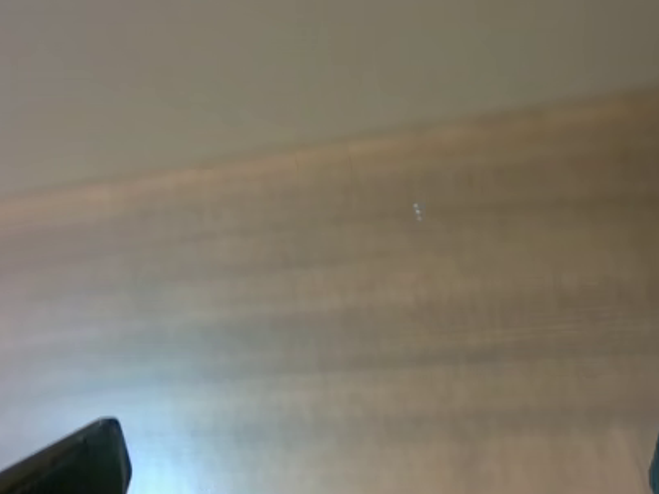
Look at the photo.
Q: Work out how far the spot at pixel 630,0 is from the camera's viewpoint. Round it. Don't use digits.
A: thirty-seven centimetres
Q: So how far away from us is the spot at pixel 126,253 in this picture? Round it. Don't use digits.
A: fifty-two centimetres
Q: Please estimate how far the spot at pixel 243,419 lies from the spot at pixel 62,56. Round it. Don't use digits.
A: thirty-two centimetres
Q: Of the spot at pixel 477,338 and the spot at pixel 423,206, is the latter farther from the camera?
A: yes
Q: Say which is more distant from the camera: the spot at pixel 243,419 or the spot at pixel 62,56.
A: the spot at pixel 62,56
